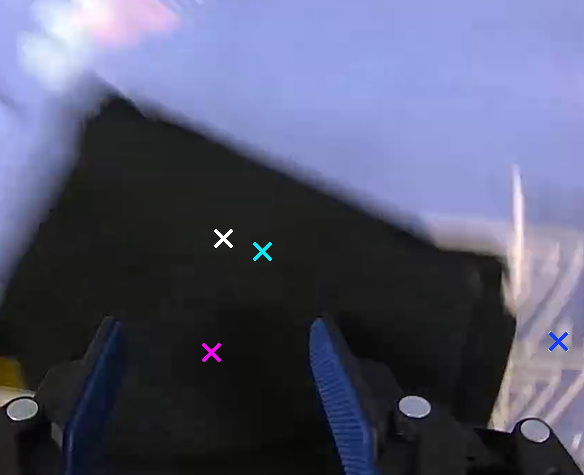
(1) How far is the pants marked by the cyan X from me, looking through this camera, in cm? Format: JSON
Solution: {"result_cm": 21.1}
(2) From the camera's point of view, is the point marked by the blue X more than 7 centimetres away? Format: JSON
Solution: {"result": true}
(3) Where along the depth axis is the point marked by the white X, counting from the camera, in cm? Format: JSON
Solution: {"result_cm": 21.8}
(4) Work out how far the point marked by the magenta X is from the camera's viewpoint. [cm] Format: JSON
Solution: {"result_cm": 19.7}
